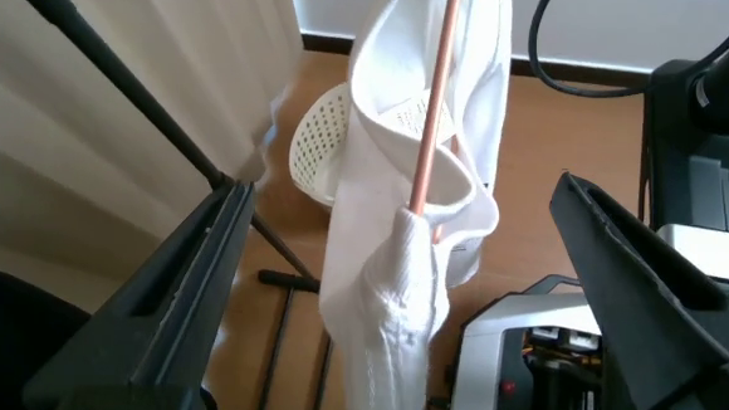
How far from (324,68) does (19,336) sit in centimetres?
141.3

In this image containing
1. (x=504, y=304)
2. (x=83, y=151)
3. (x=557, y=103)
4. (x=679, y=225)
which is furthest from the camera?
(x=557, y=103)

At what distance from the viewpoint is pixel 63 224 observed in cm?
68.9

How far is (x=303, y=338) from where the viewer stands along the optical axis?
127.6 centimetres

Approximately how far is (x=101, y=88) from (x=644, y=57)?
147.5 centimetres

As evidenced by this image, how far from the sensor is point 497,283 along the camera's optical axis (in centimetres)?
123.3

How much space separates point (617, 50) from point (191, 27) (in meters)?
1.240

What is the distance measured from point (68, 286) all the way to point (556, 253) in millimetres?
1232

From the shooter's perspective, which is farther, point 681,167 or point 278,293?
point 278,293

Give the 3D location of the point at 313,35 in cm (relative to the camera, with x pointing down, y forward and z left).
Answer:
(-64.8, 156.9, 19.3)

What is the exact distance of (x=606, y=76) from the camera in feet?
4.375

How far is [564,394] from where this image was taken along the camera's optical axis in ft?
3.069

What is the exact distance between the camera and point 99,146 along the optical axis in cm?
71.9

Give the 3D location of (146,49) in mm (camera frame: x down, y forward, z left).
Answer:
(-288, 760, 403)

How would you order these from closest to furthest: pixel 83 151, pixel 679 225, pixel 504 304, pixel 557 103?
1. pixel 679 225
2. pixel 83 151
3. pixel 504 304
4. pixel 557 103

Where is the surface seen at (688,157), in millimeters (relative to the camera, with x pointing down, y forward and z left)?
(-51, 429, -352)

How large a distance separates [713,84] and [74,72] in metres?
0.851

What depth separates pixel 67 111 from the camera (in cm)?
64.4

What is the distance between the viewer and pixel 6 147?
57.7 centimetres

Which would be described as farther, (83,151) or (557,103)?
(557,103)

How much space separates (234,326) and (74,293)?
60.8 centimetres

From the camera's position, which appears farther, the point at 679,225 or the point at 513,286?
the point at 513,286

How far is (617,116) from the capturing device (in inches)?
54.46
